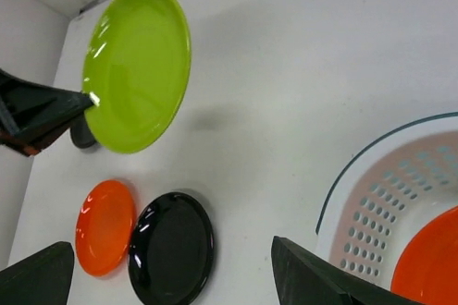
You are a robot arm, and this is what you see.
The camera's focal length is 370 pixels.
Q: Lateral offset, tool tip to the orange plate seen at (107, 212) (meters)? Just the number. Positive means right.
A: -0.116
Q: State the lateral offset of the black plate seen at (171, 243) with respect to the gripper tips. [meters] Just the number. Positive means right.
A: -0.011
Q: gap between jaw tips and the lime green plate seen at (139, 54) (meters)? Just the number.
A: 0.247
Q: tcp to the orange plate seen at (107, 212) along the approach axis, how far
[meters] Just the number.
A: 0.279
